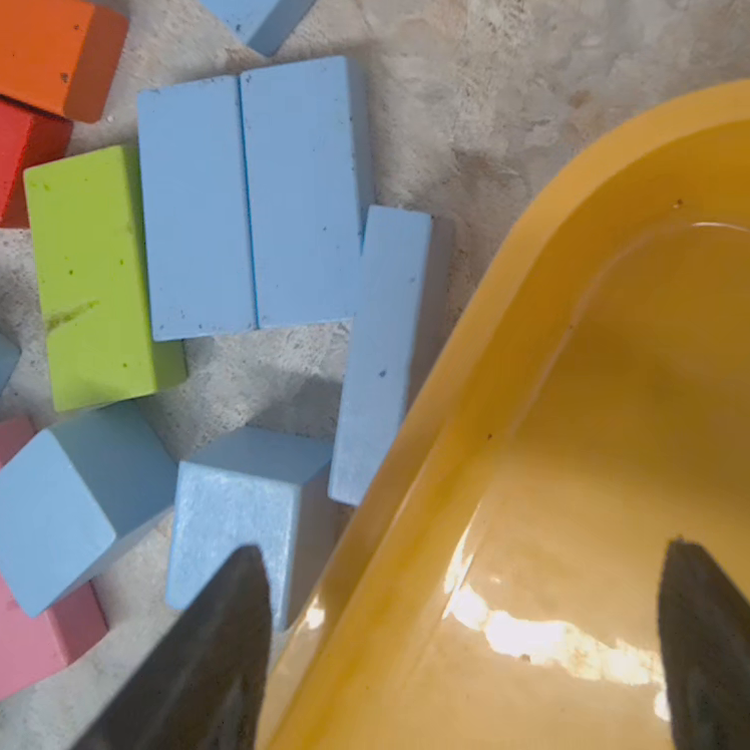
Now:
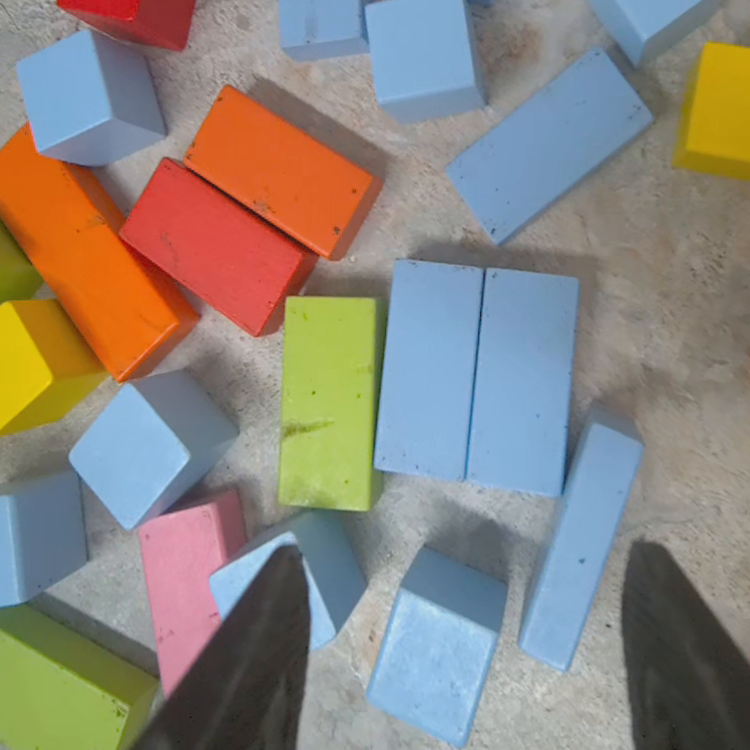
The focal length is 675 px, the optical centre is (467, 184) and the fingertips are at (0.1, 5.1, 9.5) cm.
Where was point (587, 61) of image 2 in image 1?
out of view
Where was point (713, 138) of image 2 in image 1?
out of view
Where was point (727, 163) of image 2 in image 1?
out of view
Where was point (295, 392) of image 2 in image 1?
[50, 277]
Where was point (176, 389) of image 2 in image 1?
out of view
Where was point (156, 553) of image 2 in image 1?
out of view
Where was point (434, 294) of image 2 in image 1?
[185, 120]
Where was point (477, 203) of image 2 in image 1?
[219, 4]
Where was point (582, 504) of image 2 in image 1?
[368, 304]
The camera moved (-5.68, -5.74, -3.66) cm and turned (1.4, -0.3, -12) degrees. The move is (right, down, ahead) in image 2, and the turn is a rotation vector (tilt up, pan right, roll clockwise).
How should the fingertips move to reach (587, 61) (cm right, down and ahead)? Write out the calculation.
In image 1: out of view, so can't triangulate
Depth ≈ 21.1 cm
Right of the camera ≈ 3.7 cm
Down from the camera ≈ -3.6 cm
Offset = (right, down, depth) − fingertips = (3.7, -3.6, 21.1) − (0.1, 5.1, 9.5) = (3.6, -8.7, 11.6) cm
Between the fingers? no
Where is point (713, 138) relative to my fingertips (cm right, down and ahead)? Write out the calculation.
In image 1: out of view, so can't triangulate
Depth ≈ 18.7 cm
Right of the camera = (x − centre x) × depth / focal length = (713 − 467) × 18.7 / 675 = 6.8 cm
Down from the camera = (y − centre y) × depth / focal length = (138 − 184) × 18.7 / 675 = -1.3 cm
Offset = (right, down, depth) − fingertips = (6.8, -1.3, 18.7) − (0.1, 5.1, 9.5) = (6.7, -6.4, 9.2) cm
Between the fingers? no
